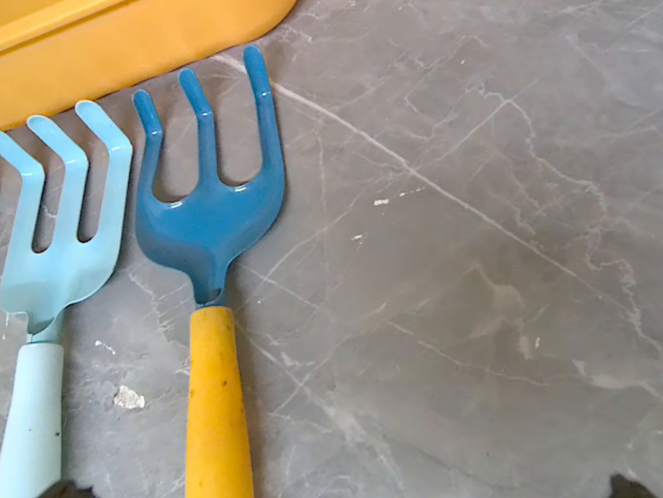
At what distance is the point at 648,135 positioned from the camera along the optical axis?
20.7cm

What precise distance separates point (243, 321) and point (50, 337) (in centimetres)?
8.7

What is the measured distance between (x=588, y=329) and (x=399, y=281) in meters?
0.07

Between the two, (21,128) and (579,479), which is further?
(21,128)

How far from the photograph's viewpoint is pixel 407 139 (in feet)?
0.76

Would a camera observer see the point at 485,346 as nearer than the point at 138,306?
Yes

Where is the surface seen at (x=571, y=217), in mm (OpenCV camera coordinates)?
(91, -12, 206)

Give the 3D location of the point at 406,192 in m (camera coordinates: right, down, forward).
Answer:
(0.032, -0.023, 0.226)

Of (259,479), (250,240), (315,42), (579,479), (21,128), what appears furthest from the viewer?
(21,128)

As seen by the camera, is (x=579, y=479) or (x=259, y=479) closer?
(x=579, y=479)

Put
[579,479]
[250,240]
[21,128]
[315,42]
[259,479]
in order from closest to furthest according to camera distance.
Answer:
[579,479], [259,479], [250,240], [315,42], [21,128]

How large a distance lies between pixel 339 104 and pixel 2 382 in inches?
7.71

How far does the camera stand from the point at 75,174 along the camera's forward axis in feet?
0.89

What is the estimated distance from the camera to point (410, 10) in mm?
250

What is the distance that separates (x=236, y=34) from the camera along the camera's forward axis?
253mm

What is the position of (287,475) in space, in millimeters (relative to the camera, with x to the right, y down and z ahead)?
(-16, 77, 208)

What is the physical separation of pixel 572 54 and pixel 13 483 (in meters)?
0.28

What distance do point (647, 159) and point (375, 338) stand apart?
0.12 m

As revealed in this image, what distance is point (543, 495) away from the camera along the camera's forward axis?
18.4 cm

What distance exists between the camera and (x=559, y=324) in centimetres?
19.7

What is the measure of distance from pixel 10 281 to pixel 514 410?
228 mm

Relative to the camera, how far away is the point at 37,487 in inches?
8.52

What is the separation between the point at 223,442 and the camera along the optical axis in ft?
0.65
